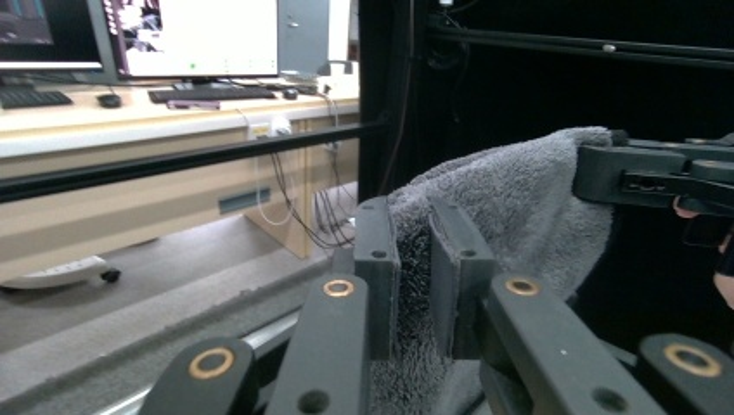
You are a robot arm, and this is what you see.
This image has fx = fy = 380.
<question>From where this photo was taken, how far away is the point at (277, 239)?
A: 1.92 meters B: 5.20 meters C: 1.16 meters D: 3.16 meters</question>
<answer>A</answer>
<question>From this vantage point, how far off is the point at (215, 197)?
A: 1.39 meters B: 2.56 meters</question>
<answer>A</answer>
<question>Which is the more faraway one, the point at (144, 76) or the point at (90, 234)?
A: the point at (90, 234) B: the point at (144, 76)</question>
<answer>B</answer>
